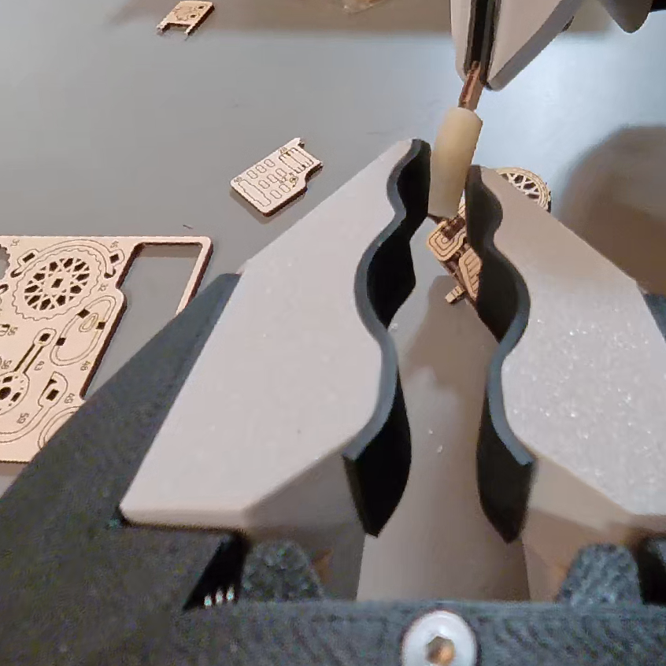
In camera coordinates, the grey table at (104, 121) has a depth of 32.4cm.
In camera coordinates, the thin brown pin at (470, 93) has a depth of 14.3cm.
In camera coordinates, the spot at (480, 196) has a depth of 11.5cm.
In camera coordinates, the spot at (388, 24) has a depth of 32.2cm.
In camera coordinates, the spot at (131, 12) has a depth of 38.0cm.
